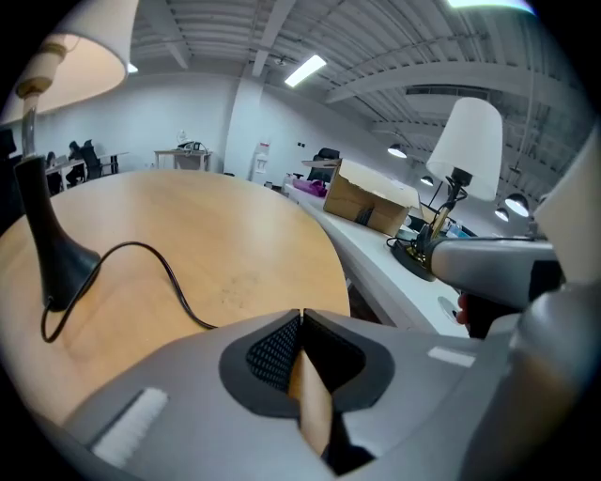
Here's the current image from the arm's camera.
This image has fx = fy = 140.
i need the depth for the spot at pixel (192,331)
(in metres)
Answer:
0.088 metres
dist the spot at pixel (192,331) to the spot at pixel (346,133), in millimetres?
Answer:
4997 millimetres
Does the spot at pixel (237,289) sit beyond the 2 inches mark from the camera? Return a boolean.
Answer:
true
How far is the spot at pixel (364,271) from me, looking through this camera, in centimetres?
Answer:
25.6 centimetres
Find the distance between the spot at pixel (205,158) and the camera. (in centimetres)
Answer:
275.3 centimetres
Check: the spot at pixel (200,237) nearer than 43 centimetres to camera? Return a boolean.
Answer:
true
